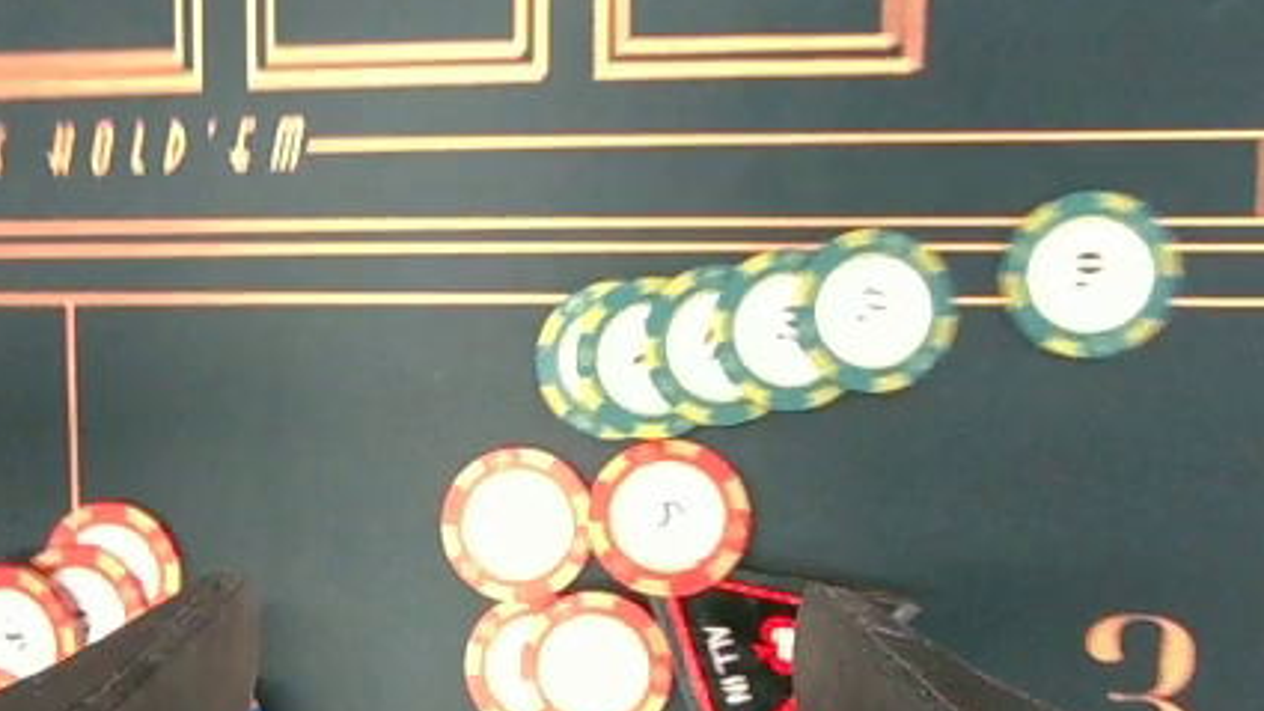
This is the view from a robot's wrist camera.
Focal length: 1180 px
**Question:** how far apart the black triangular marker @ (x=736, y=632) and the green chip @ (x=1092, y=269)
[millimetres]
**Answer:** 123 mm

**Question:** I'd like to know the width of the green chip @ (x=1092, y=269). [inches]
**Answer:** 1.6 in

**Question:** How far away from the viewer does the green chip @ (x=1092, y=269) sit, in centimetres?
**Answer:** 28.1 cm

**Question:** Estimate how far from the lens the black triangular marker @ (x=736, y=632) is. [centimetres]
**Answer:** 29.5 cm

